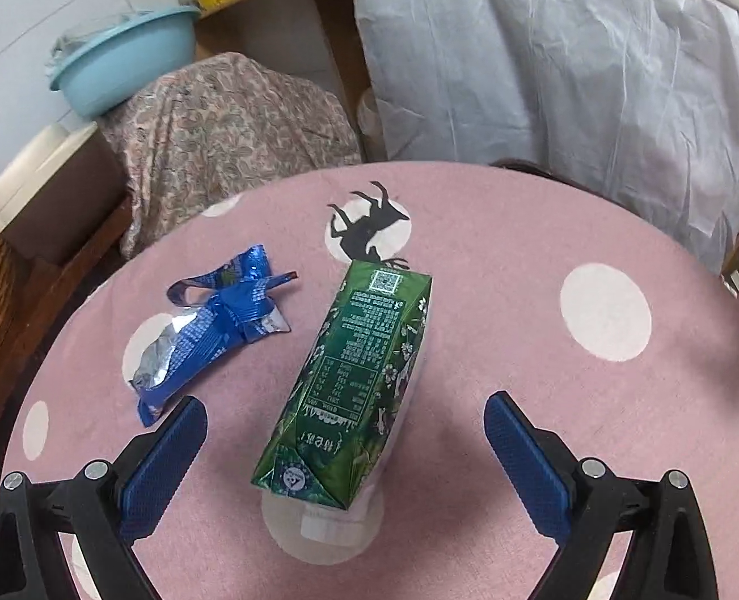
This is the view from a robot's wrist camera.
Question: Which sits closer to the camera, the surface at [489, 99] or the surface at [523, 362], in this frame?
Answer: The surface at [523, 362] is in front.

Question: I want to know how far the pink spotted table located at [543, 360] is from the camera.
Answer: 17.8 cm from the camera.

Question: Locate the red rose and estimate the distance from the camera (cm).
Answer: No red rose in view, so I can't say.

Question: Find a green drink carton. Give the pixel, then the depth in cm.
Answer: [356, 377], 14.2 cm

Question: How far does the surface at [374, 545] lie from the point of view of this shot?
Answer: About 14.2 cm from the camera.

